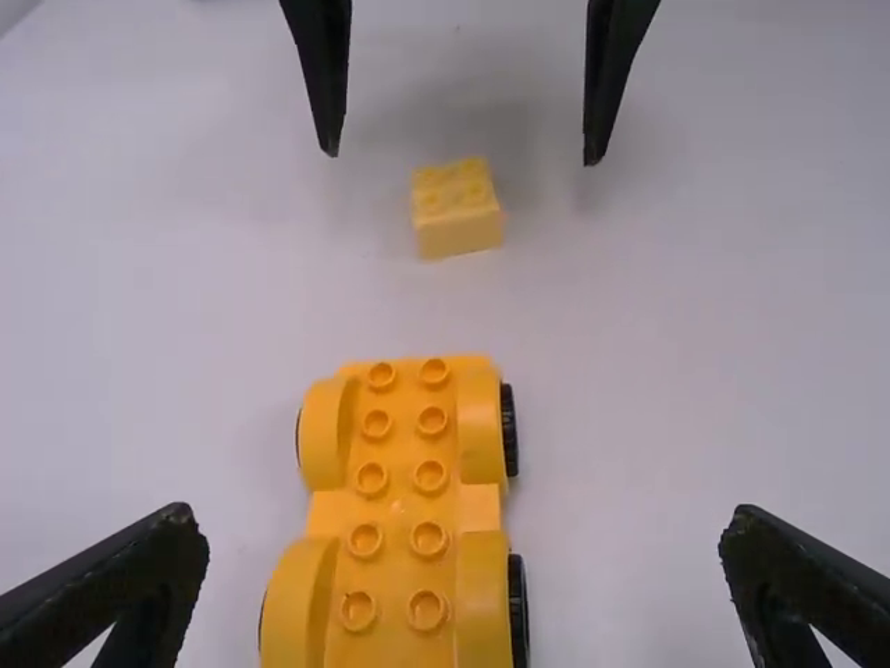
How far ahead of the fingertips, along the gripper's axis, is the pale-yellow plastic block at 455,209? Still 5.3 in.
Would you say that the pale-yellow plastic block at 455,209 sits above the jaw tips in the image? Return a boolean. True.
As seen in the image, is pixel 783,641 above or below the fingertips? In the image, pixel 783,641 is below the fingertips.
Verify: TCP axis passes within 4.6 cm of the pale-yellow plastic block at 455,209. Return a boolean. true
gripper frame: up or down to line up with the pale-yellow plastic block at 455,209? You'd move up.
